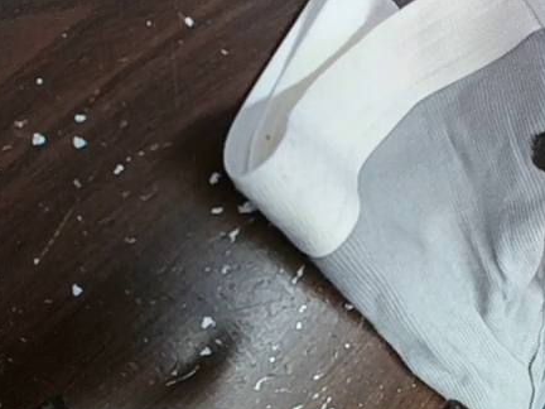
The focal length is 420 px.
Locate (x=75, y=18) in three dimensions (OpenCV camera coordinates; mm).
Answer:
(-61, -59, 114)

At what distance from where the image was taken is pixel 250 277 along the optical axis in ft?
0.45

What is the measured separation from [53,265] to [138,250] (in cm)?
2.6

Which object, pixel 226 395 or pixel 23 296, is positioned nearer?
pixel 23 296

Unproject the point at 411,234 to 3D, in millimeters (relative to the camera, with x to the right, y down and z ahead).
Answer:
(56, 12, 164)

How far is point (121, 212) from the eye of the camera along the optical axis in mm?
119

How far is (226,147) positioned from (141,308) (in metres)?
0.06

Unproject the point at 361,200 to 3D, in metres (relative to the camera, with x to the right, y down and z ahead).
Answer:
(0.032, -0.002, 0.150)

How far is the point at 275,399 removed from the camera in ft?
0.46

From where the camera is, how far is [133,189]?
121mm

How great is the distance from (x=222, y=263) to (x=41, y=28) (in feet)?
0.31

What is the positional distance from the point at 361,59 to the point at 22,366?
15.5 cm

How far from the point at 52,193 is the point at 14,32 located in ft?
0.17

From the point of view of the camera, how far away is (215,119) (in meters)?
0.14

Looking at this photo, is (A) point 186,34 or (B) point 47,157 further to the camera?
(A) point 186,34

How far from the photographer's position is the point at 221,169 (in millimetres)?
136

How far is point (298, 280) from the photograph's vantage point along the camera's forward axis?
0.484 feet

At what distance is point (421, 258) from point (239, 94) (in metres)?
0.10

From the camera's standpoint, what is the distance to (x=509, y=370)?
0.20m

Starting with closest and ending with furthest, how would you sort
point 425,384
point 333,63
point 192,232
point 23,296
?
point 23,296
point 192,232
point 333,63
point 425,384

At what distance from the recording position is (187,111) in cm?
13.1

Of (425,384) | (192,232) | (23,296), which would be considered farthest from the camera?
(425,384)

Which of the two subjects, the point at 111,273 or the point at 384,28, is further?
the point at 384,28
